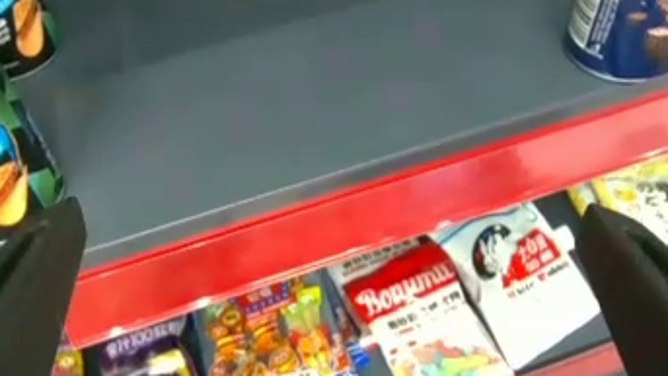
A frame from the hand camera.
The packets at [415, 312] has a depth from the camera of 0.708 meters.
The point at [515, 316] has a depth from the camera of 0.722 meters.
The point at [209, 263] has a depth from the camera of 0.328 meters.
The point at [143, 302] has a depth from the camera of 0.324 meters.
The point at [16, 201] has a depth from the camera of 0.311 meters.
The point at [612, 8] has a depth from the camera of 0.358 meters.
